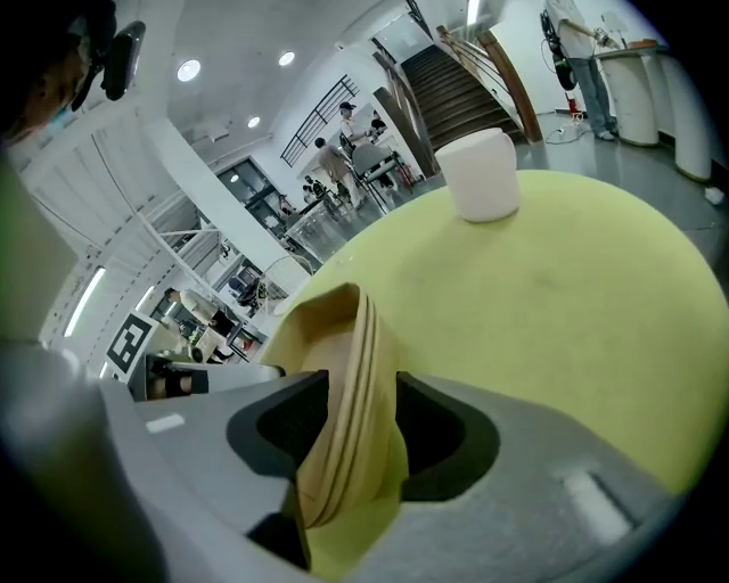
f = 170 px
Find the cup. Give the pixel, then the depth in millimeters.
(477, 171), 131 millimeters

